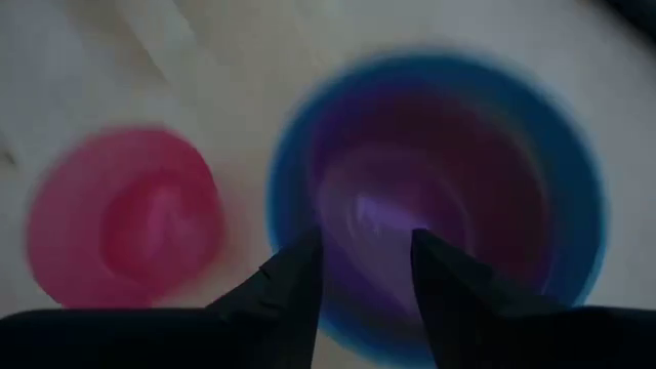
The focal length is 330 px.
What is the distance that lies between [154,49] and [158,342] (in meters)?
0.312

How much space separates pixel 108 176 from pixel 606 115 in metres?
0.389

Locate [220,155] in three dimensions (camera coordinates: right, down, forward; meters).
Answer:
(-0.084, -0.024, 0.259)

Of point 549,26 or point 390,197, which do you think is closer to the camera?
point 390,197

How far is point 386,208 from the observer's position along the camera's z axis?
216 millimetres

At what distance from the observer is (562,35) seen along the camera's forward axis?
28.6 cm

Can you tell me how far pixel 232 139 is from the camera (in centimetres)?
26.2

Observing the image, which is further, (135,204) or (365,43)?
(365,43)

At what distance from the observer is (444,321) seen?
0.077 meters

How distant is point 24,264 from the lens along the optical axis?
0.238 metres

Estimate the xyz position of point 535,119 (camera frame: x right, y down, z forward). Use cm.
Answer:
(11.2, -3.6, 17.9)

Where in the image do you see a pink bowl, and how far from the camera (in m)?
(128, 217), 0.244 m

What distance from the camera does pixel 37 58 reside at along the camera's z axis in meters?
0.285

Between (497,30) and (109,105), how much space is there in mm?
335

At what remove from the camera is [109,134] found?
0.224m

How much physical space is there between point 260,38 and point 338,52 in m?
0.069

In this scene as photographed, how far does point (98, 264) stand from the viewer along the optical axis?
23.0 cm

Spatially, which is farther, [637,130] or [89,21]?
[89,21]
